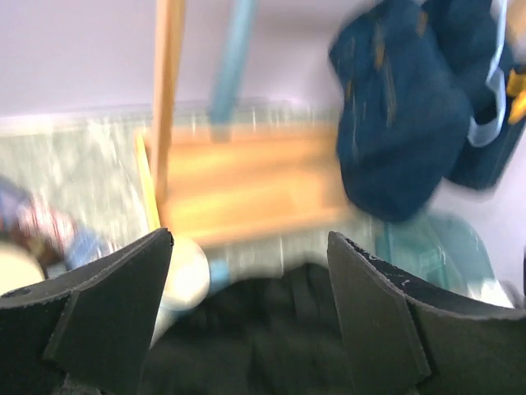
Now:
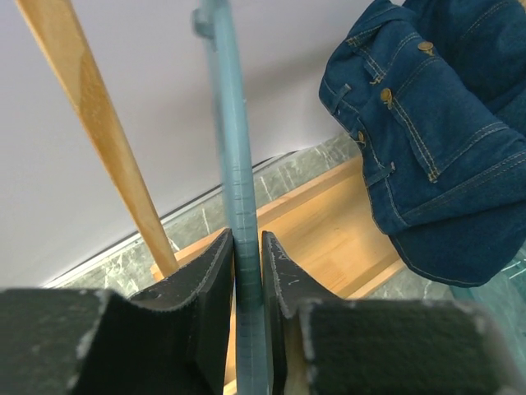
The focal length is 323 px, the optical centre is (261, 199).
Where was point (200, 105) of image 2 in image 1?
[229, 11]
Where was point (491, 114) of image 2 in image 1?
[446, 72]
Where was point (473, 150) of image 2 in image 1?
[425, 92]
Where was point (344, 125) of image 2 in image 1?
[340, 76]
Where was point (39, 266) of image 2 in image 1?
[36, 92]
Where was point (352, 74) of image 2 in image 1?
[360, 35]
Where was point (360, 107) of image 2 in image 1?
[357, 62]
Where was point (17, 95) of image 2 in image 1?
out of view
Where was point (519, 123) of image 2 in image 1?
[463, 91]
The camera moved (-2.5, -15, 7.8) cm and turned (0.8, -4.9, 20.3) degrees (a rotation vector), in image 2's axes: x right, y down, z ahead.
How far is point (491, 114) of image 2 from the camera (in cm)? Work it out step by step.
In image 1: (446, 72)
Lens distortion: small
Without the rotation = (446, 72) rotated by (-0.8, 4.9, -20.3) degrees = (424, 8)
Shift in y = 8 - 114 = -106 px
Pixels from centre = 8 - 199 = -191 px
Depth = (focal length · move down - pixels from centre · move ahead) / shift = (323 · (-15) - (-191) · 7.8) / (-106) = (-4845 - (-1489.8)) / (-106) = -3355.2 / (-106) = 31.7 cm
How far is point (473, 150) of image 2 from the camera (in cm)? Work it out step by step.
In image 1: (425, 92)
Lens distortion: small
Without the rotation = (425, 92) rotated by (-0.8, 4.9, -20.3) degrees = (410, 36)
Shift in y = 36 - 150 = -114 px
Pixels from centre = 36 - 199 = -163 px
Depth = (focal length · move down - pixels from centre · move ahead) / shift = (323 · (-15) - (-163) · 7.8) / (-114) = (-4845 - (-1271.4)) / (-114) = -3573.6 / (-114) = 31.3 cm
